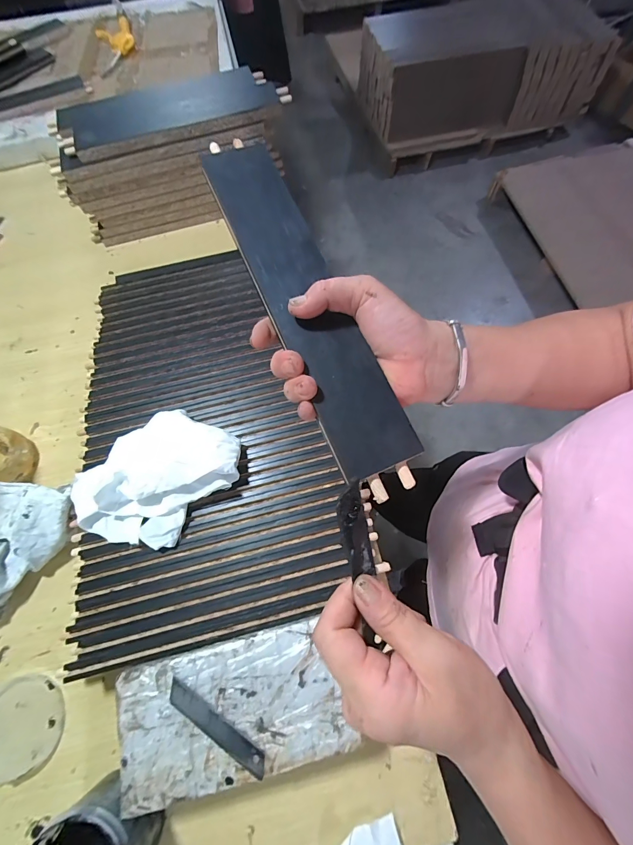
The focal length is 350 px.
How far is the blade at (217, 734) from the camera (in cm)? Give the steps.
Opposite edges: (171, 688), (265, 770)
Actual span ≈ 10.4 cm
Span in pixels = √((265 − 171)² + (770 − 688)²) = 125 px
Depth = focal length × actual span / span in pixels = 350 × 10.4 / 125 = 29.1 cm
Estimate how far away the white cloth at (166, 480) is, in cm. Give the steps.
Opposite edges: (216, 426), (107, 541)
Actual span ≈ 16.4 cm
Span in pixels = √((216 − 107)² + (541 − 426)²) = 158 px
Depth = focal length × actual span / span in pixels = 350 × 16.4 / 158 = 36.3 cm
